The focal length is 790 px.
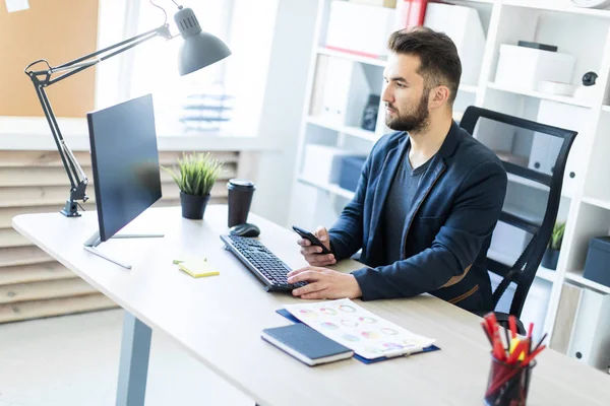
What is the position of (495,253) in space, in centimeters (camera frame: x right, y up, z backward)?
(57, -15, -237)

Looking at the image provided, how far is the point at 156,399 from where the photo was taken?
9.25 ft

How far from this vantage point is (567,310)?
2.97 m

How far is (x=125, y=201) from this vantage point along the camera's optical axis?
2.09 meters

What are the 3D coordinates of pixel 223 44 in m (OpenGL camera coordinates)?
(-0.23, 0.45, -2.23)

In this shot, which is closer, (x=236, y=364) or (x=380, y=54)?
(x=236, y=364)

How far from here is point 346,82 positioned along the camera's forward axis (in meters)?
3.71

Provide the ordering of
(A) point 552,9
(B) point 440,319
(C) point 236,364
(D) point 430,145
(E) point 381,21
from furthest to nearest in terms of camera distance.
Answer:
(E) point 381,21, (A) point 552,9, (D) point 430,145, (B) point 440,319, (C) point 236,364

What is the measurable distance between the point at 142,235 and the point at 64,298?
1.39 metres

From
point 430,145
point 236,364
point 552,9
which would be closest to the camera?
point 236,364

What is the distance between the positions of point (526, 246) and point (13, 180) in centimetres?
202

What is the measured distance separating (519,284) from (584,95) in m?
0.99

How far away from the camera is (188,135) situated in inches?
143

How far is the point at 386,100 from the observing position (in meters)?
2.26

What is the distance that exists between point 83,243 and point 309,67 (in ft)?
7.06

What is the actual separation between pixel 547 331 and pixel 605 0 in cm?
124

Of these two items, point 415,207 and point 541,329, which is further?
point 541,329

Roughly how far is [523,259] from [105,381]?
5.20 feet

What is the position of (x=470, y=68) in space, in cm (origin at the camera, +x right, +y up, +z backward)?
(69, 57, -332)

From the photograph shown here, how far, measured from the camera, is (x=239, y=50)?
4.01 m

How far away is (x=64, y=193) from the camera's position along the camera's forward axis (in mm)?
3342

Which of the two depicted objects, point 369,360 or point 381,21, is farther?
point 381,21

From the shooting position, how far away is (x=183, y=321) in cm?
169
